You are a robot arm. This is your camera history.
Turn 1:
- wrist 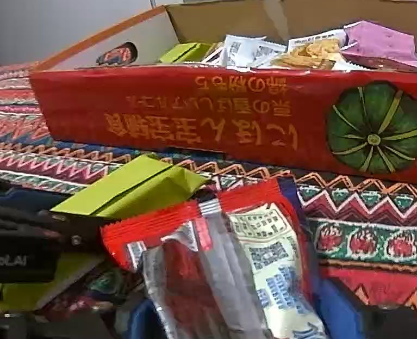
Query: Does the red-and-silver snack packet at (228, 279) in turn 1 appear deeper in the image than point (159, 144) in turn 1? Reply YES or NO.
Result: NO.
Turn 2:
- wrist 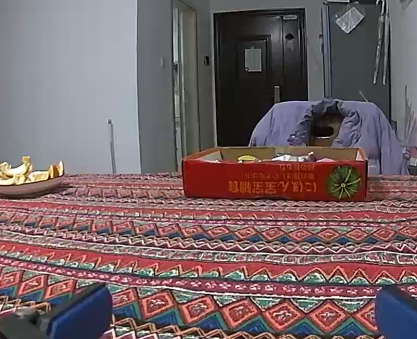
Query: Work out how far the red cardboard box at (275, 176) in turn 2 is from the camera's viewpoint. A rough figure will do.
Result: About 68 centimeters.
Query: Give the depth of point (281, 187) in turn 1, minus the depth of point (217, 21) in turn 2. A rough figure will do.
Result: -489 centimeters.
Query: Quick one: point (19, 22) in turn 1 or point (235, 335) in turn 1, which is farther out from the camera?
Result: Point (19, 22) in turn 1.
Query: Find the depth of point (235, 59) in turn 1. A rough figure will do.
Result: About 37 centimeters.
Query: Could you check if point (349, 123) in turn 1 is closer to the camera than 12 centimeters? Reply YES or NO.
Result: NO.
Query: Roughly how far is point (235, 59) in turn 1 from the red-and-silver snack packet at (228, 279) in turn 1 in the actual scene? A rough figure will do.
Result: About 27 centimeters.
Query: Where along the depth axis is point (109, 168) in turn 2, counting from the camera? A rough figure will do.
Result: About 331 centimeters.
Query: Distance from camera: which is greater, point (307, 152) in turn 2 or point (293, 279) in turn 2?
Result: Point (307, 152) in turn 2.
